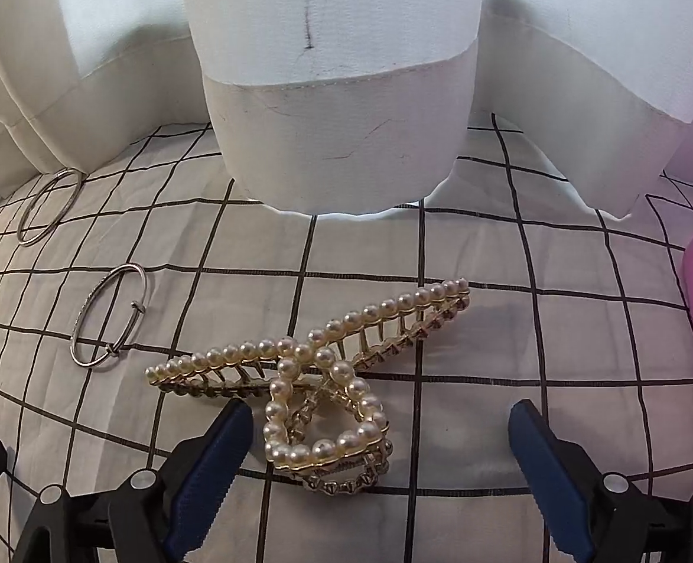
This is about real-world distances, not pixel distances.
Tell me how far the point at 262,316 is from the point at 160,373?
0.046 m

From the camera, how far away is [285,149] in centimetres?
12.8

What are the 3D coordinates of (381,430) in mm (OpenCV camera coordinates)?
(8, 35, 81)

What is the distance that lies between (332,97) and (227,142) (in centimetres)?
5.9

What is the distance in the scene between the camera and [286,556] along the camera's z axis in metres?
0.091

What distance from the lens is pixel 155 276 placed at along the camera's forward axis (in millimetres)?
153

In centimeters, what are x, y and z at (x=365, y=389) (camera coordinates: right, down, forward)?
(0.5, 2.7, 9.0)

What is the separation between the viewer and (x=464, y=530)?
91 millimetres

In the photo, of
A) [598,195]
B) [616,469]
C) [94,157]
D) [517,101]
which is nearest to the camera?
[616,469]

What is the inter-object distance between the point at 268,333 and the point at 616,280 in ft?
0.505

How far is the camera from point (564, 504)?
0.062 meters

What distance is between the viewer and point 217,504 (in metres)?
0.077

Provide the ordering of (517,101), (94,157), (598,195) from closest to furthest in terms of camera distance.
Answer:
(598,195)
(517,101)
(94,157)

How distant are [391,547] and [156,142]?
269 millimetres

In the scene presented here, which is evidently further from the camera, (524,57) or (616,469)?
(524,57)

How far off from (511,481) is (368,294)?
3.39 inches

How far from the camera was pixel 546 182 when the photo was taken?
16.8 centimetres

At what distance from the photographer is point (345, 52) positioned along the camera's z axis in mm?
94

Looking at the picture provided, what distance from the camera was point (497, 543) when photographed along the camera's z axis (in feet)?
0.285

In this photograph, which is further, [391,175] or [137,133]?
[137,133]

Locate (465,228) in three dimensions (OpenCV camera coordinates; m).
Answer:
(0.052, -0.024, 0.154)

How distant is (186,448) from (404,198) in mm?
127

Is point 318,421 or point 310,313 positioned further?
point 310,313
